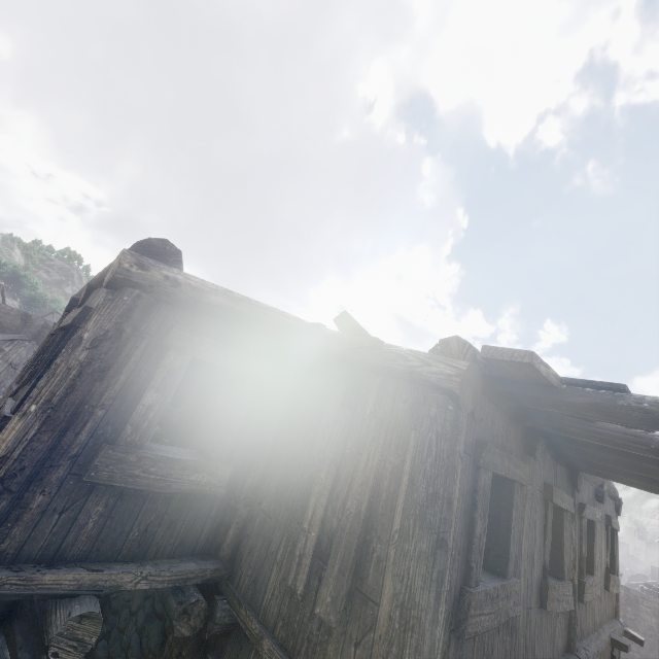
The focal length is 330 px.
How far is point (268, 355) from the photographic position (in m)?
4.21

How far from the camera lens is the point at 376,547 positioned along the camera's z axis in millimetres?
2609

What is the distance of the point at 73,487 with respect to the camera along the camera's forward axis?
108 inches

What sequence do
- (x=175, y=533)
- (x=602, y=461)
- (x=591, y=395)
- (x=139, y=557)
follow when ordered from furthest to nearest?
(x=602, y=461)
(x=175, y=533)
(x=139, y=557)
(x=591, y=395)

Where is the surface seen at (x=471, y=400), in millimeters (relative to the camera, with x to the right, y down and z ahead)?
(1250, 623, 2910)

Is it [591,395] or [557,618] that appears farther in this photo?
[557,618]

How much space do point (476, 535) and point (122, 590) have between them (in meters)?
3.03

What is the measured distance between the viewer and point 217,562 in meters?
3.42

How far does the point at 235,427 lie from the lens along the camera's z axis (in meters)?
3.75

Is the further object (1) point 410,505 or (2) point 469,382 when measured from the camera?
(2) point 469,382

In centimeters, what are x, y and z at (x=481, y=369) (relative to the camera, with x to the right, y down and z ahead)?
(140, 36, 303)

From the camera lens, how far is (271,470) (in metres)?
3.83

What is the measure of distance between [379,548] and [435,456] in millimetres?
835

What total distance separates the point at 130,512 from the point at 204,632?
4.30 feet

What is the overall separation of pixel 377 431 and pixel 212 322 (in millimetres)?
2134

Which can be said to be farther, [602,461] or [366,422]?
[602,461]

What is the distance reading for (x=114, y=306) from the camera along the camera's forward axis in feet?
9.86

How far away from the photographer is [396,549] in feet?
8.18

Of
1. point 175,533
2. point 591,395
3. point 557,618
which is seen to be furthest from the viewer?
point 557,618

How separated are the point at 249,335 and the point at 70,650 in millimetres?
2909

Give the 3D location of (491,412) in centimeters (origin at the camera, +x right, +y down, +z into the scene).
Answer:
(164, 84, 334)

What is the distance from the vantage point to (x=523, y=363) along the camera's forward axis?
2385 millimetres

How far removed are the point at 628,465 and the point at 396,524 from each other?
10.4 feet
